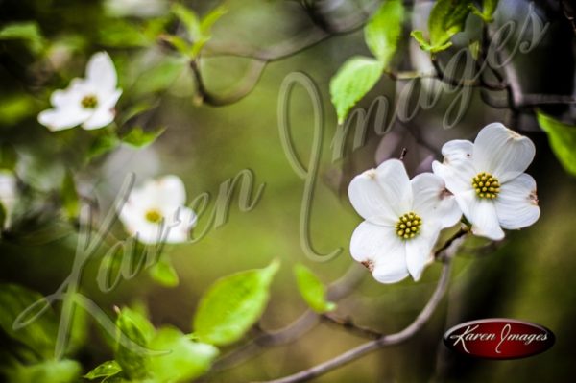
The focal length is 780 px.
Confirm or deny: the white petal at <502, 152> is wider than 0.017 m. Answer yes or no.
Yes

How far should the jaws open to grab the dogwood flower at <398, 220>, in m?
The dogwood flower at <398, 220>: about 0.073 m.

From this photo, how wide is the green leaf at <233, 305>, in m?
My estimate is 0.037 m.

